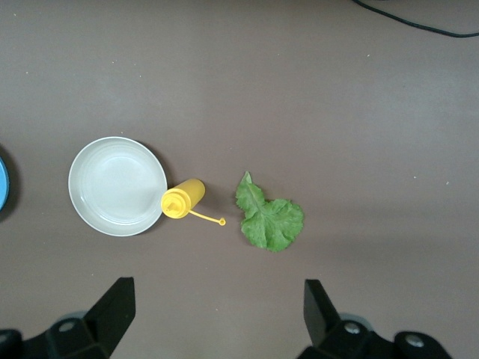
### If a scanner moves across this frame right to left, which of the lettuce leaf or the yellow squeeze bottle at (180, 198) gets scanned earlier? Return JSON.
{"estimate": "the lettuce leaf"}

### To make the lettuce leaf bump the yellow squeeze bottle at (180, 198) by a sideways shove, should the shove go leftward or rightward, as the camera sees it? Return JSON.
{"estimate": "leftward"}

